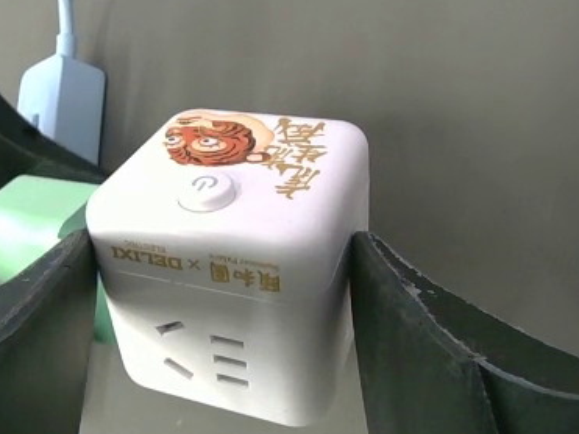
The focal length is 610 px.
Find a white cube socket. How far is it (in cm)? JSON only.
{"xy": [244, 174], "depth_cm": 13.9}
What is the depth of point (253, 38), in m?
0.241
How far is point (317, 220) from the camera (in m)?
0.124
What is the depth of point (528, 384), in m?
0.063
